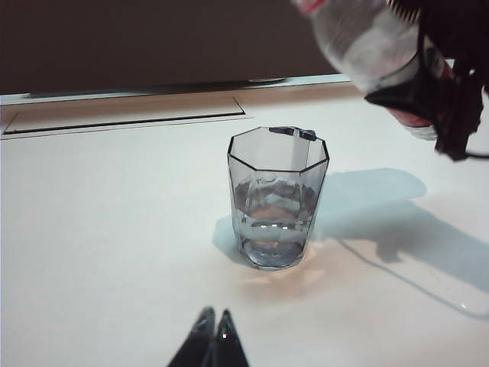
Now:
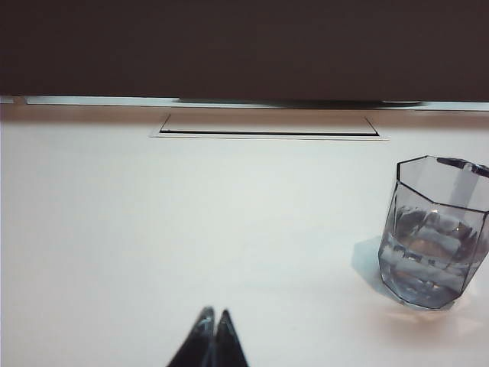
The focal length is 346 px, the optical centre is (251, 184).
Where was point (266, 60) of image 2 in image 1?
[121, 45]
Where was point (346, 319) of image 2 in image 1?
[205, 295]
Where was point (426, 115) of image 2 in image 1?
[289, 91]
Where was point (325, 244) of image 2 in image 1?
[188, 226]
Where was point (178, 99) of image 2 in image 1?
[28, 95]
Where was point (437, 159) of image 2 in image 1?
[269, 129]
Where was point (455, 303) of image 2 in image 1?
[303, 257]
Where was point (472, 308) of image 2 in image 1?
[318, 259]
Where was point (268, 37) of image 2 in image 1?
[118, 19]
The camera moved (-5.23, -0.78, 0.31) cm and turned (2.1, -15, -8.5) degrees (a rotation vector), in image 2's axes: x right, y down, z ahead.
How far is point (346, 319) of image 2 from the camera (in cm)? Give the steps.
Match in image 1: (205, 295)
Lens distortion: small
Corrected for the turn = (205, 295) rotated by (-2.1, 15, 8.5) degrees = (279, 307)
Shift in x = 279 - 346 = -67 px
Pixels from centre = 279 - 251 = 28 px
Depth = (focal length × move right - pixels from centre × move ahead) / shift = (346 × (-5.23) - 28 × 0.31) / (-67) = (-1809.58 - 8.68) / (-67) = -1818.26 / (-67) = 27.1 cm
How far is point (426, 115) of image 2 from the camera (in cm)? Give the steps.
Match in image 1: (289, 91)
Lens distortion: small
Corrected for the turn = (289, 91) rotated by (-2.1, 15, 8.5) degrees = (398, 112)
Shift in x = 398 - 426 = -28 px
Pixels from centre = 398 - 251 = 147 px
Depth = (focal length × move right - pixels from centre × move ahead) / shift = (346 × (-5.23) - 147 × 0.31) / (-28) = (-1809.58 - 45.57) / (-28) = -1855.15 / (-28) = 66.3 cm
